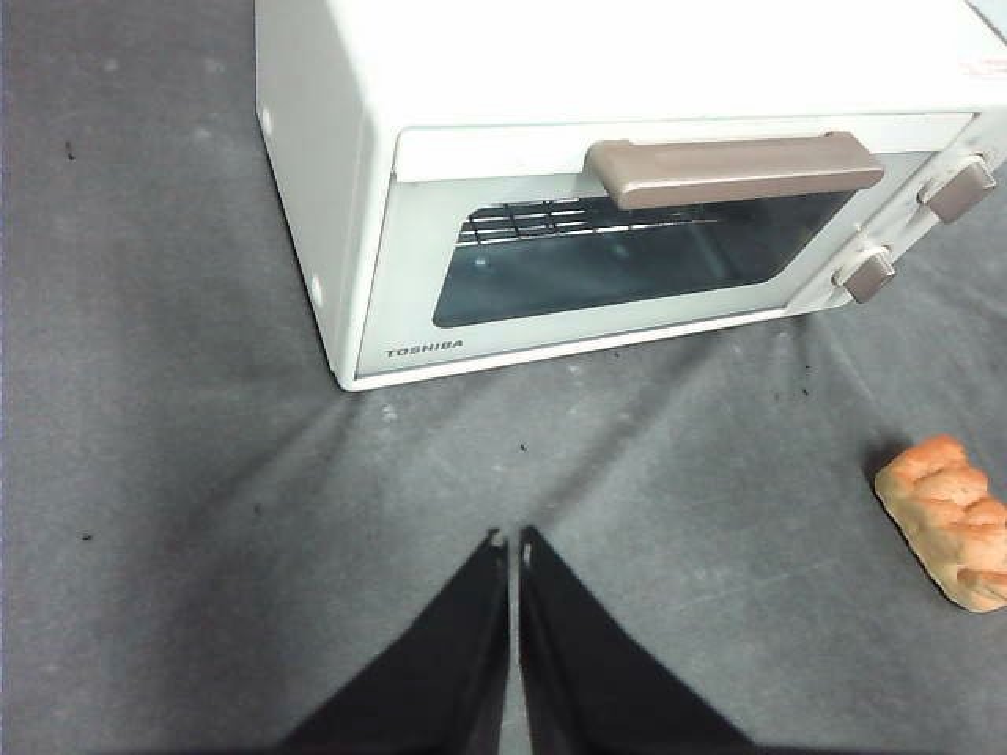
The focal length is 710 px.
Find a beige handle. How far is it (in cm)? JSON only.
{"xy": [641, 176], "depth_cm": 25.8}
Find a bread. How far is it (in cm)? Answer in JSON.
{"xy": [932, 491], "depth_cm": 42.7}
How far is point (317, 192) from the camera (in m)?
0.327
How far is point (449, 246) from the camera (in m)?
0.290
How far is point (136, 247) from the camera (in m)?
0.409
